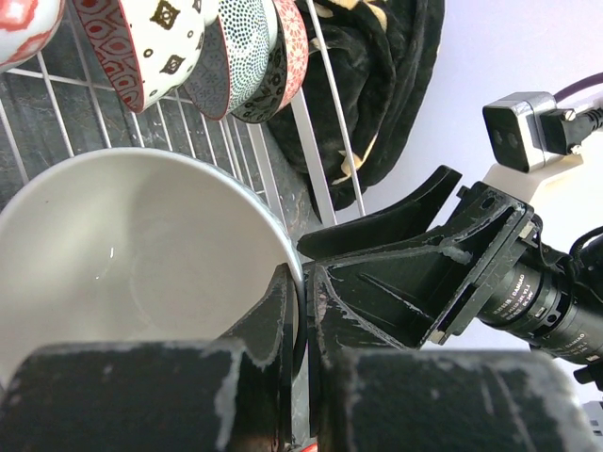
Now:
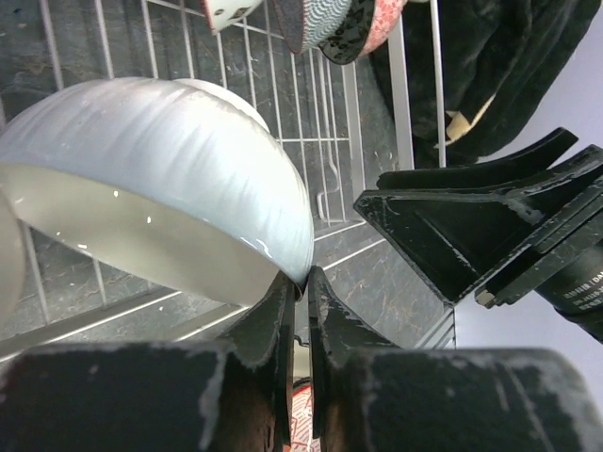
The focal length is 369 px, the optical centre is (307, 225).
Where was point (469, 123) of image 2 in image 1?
[361, 159]
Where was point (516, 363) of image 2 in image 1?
on the gripper
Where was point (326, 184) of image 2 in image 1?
hidden
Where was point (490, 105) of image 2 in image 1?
[375, 142]
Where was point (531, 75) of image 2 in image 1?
[400, 113]
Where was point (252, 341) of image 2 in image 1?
on the gripper
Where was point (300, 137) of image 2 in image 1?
hidden
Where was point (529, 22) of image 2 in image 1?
[394, 72]
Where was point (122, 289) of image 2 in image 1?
hidden
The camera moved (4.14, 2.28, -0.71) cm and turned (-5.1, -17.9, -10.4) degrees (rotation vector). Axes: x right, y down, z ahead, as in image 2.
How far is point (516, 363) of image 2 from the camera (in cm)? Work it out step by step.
Same point in image 1: it moves with the camera, so can't triangulate
Estimated depth ≈ 3.2 cm
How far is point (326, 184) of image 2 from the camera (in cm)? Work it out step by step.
Same point in image 1: hidden, so can't triangulate
Estimated depth ≈ 42.7 cm
